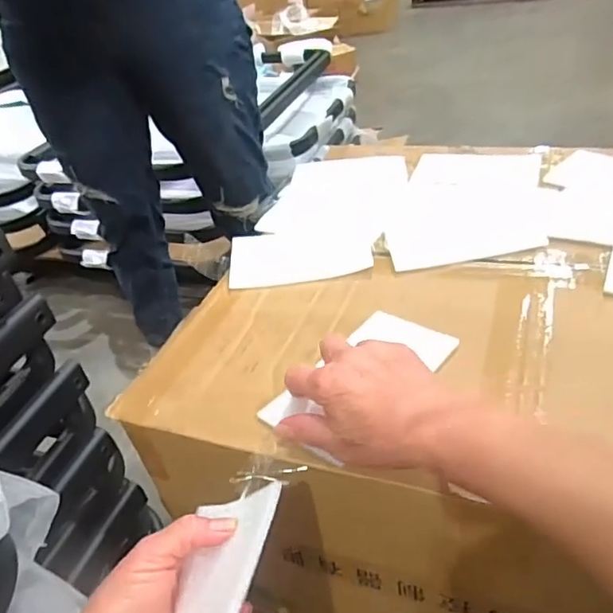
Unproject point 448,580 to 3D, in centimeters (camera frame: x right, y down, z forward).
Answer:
(10.1, 19.5, 38.8)

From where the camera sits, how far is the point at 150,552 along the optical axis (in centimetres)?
30.9

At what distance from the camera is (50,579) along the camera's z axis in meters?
0.441

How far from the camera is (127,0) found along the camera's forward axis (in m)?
0.729

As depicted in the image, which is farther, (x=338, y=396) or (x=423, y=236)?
(x=423, y=236)

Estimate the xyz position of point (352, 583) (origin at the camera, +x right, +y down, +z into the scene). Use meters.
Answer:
(0.037, 0.226, 0.447)

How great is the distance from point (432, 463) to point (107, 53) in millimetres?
746

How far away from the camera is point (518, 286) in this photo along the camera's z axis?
0.482 meters

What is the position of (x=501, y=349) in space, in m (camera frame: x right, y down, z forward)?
(0.152, 0.033, 0.425)

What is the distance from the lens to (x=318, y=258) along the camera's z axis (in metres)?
0.563

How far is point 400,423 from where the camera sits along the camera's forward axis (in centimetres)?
29.7

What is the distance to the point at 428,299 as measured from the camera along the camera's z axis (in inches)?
19.20

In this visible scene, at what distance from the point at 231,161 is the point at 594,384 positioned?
0.695m

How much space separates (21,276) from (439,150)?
1.485 m

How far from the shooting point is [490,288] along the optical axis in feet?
1.597

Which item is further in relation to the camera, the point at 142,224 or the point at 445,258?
the point at 142,224

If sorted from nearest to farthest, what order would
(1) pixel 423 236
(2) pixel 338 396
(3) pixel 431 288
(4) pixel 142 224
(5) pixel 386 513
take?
(2) pixel 338 396 < (5) pixel 386 513 < (3) pixel 431 288 < (1) pixel 423 236 < (4) pixel 142 224

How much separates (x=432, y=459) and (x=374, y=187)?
44.6 centimetres

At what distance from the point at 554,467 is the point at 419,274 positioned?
0.288 meters

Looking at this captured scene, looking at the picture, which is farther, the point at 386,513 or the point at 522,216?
the point at 522,216

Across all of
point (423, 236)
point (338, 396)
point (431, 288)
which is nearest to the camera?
point (338, 396)

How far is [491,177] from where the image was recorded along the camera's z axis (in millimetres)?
649

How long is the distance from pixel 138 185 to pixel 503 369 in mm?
756
